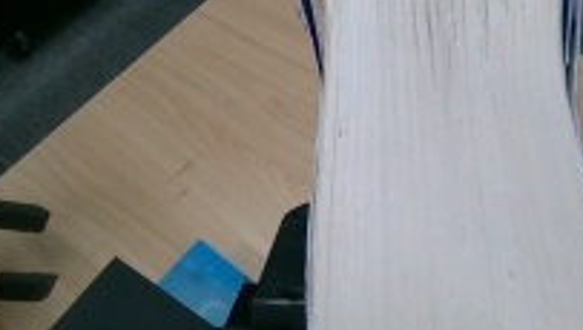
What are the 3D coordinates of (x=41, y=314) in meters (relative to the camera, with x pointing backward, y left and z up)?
(-0.512, 0.192, -0.118)

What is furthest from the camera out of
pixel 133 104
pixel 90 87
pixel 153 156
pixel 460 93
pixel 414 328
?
pixel 90 87

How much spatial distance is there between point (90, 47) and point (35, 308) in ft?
4.24

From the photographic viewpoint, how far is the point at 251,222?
506 millimetres

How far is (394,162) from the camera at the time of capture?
87 mm

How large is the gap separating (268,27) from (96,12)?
1266 mm

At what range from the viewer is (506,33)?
0.322 feet

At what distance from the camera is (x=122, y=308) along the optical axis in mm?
402

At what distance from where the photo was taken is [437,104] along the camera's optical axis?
0.301ft

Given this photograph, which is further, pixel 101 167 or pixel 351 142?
pixel 101 167

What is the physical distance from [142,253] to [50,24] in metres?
1.45

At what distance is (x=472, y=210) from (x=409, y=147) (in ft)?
0.04

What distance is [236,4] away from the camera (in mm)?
670

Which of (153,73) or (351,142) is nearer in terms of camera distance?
(351,142)

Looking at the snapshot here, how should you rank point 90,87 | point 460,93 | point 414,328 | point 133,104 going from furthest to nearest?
1. point 90,87
2. point 133,104
3. point 460,93
4. point 414,328

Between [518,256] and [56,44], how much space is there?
1.81 meters

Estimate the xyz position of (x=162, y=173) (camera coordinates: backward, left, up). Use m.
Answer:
(-0.562, 0.109, -0.008)

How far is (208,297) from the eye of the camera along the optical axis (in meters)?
0.43

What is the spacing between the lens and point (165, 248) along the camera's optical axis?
51.5 centimetres

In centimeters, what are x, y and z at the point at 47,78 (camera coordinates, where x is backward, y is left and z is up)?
(-167.0, 59.7, 21.1)

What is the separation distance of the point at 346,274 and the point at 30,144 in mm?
1590

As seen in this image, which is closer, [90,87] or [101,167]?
[101,167]

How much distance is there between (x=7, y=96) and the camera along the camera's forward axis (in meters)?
1.67
